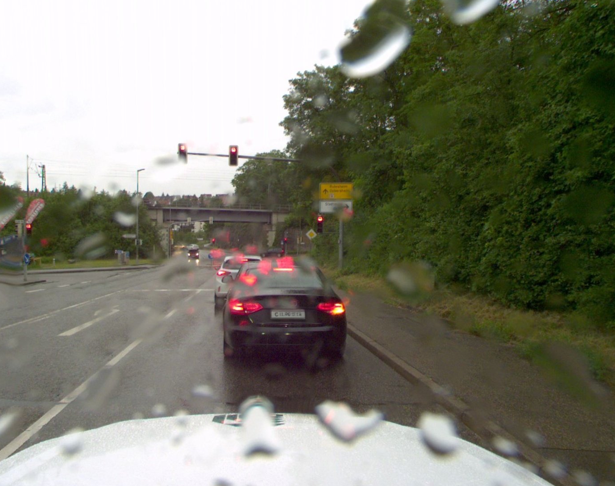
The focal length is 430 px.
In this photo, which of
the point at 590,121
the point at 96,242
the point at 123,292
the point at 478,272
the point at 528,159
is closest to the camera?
the point at 590,121

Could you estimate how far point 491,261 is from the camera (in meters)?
9.57

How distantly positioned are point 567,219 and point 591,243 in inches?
27.3

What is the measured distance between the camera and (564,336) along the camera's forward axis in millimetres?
7056

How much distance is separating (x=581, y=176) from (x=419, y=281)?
17.1ft

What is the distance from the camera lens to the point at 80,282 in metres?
21.8

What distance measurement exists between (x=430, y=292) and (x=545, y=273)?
3.42 m

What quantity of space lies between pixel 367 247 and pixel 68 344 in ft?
49.1

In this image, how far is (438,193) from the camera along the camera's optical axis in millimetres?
12869

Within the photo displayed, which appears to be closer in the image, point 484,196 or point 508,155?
point 508,155

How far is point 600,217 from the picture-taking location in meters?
7.06

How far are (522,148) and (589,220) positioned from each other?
2.06 m

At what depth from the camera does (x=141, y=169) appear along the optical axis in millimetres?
43471

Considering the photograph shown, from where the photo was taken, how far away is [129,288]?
686 inches

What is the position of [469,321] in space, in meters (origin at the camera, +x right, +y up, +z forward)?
(3.11, -1.56, 9.22)

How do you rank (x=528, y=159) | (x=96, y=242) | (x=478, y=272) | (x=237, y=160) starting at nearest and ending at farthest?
(x=528, y=159)
(x=478, y=272)
(x=237, y=160)
(x=96, y=242)

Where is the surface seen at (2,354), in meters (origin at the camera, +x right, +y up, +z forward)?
(-4.64, -1.66, 5.89)

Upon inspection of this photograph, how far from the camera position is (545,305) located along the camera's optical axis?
8924 mm

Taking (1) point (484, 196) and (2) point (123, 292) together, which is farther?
(2) point (123, 292)

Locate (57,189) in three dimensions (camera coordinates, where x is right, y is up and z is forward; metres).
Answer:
(-38.71, 8.08, 61.67)

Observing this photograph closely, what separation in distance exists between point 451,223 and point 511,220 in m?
2.58

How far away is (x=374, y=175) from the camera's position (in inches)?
840

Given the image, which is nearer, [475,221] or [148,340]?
[148,340]
